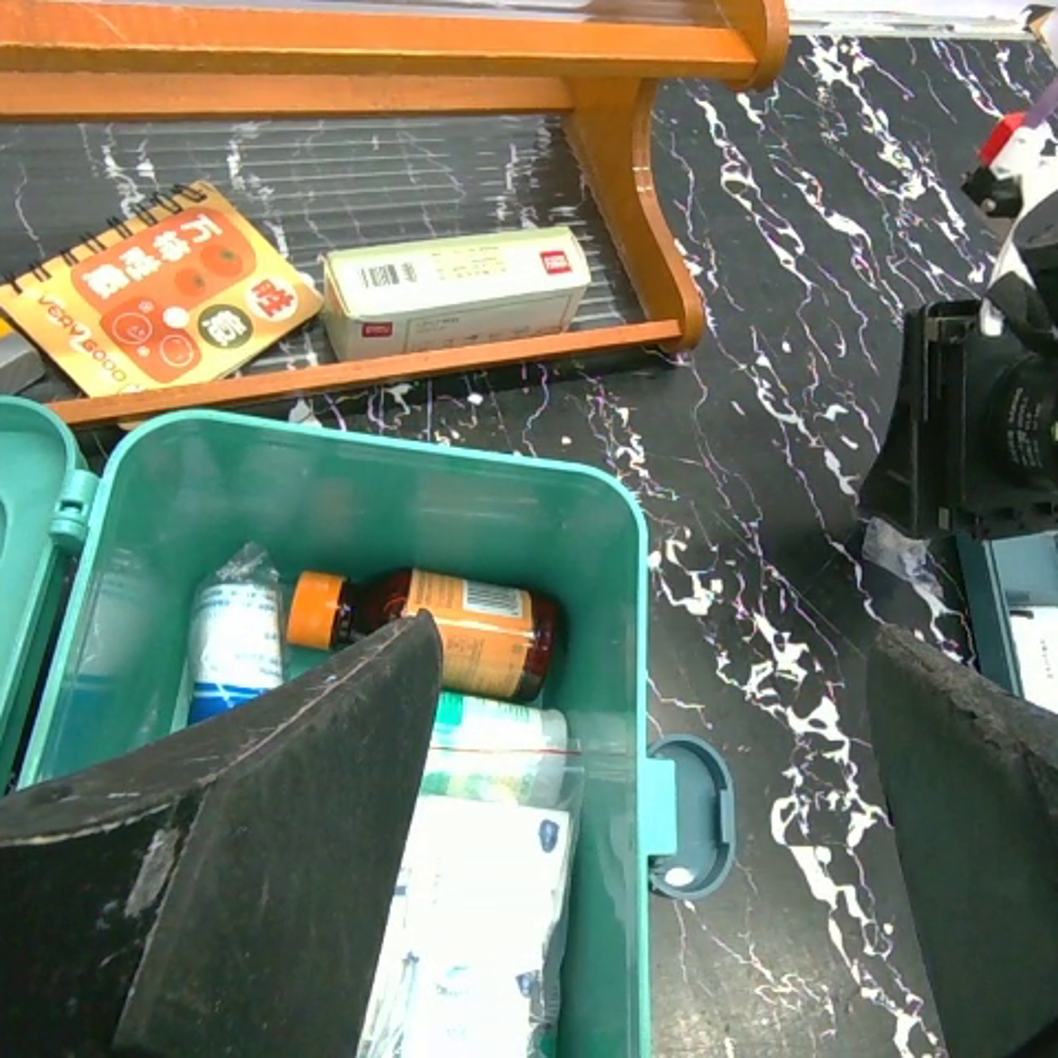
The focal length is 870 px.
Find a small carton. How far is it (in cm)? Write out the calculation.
Pixel: (455, 287)
Opposite edges: (449, 239), (461, 344)
Apparent size = sqrt((461 - 449)^2 + (344 - 239)^2) = 106 px
Real size: about 4.6 cm
Distance from the camera = focal length * real size / apparent size = 870 * 4.6 / 106 = 37.8 cm
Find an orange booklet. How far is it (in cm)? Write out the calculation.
Pixel: (157, 276)
Opposite edges: (56, 362), (271, 244)
Apparent size = sqrt((271 - 56)^2 + (362 - 244)^2) = 245 px
Real size: about 10.4 cm
Distance from the camera = focal length * real size / apparent size = 870 * 10.4 / 245 = 36.9 cm
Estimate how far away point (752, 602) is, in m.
0.429
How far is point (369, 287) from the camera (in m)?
0.362
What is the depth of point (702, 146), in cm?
55.1
